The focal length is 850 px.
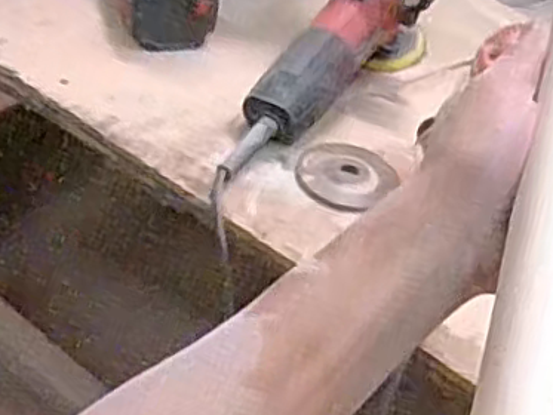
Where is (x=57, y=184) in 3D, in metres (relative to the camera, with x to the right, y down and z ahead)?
(-0.318, -0.033, 1.195)

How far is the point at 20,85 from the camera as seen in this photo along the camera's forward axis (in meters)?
0.765

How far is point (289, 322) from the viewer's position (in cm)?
34.9

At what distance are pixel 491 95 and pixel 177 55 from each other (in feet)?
1.665

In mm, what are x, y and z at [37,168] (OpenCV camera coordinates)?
(-344, -56, 1186)

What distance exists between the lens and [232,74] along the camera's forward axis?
822 mm

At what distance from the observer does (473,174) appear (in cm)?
36.5

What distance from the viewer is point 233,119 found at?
767 mm

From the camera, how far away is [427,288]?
1.201 feet

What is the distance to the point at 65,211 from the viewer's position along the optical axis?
3.972 feet

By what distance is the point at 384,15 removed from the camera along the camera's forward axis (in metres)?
0.808

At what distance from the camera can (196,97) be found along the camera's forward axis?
785mm

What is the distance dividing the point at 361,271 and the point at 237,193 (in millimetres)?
333

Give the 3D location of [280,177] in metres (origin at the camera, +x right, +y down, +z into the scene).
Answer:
(0.002, -0.026, 0.714)

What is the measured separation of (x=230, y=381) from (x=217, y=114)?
0.463 m
